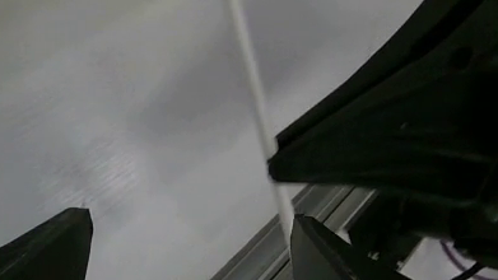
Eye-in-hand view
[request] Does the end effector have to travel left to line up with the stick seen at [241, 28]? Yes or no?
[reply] No
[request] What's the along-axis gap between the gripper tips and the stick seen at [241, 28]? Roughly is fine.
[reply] Roughly 0.22 metres ahead of the tips.
